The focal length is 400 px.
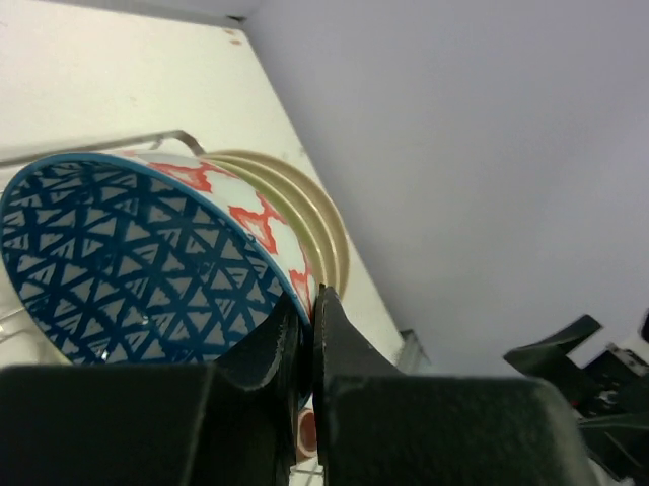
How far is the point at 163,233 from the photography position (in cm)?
16.7

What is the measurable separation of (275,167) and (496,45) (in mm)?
501

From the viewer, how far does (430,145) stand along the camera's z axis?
2.406 feet

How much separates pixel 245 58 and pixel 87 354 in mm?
644

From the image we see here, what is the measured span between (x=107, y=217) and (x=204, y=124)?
1.415 ft

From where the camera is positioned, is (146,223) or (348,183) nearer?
(146,223)

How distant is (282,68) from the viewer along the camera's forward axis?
0.792m

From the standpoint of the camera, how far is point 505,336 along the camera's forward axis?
817 millimetres

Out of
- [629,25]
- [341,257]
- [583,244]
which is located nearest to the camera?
[341,257]

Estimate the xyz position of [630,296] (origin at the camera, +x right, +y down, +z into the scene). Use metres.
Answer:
(0.515, 0.086, 0.672)

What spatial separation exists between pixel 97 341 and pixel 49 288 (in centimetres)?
2.9

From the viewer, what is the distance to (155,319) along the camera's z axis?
0.175 metres

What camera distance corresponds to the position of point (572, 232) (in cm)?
67.9

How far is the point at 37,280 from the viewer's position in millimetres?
155

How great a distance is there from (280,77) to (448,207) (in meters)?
0.427

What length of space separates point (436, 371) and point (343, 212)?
42.8 cm

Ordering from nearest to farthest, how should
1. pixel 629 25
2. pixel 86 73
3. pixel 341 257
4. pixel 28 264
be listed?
pixel 28 264
pixel 341 257
pixel 86 73
pixel 629 25

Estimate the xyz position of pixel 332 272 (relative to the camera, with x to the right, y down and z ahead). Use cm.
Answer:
(0.1, 2.1, 31.7)

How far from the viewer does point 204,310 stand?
17.4cm

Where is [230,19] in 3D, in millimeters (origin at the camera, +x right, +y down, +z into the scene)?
(-176, -398, 688)

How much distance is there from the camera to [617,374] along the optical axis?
41.2 cm

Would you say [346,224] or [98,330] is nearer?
[98,330]

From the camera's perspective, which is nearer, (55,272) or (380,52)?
(55,272)
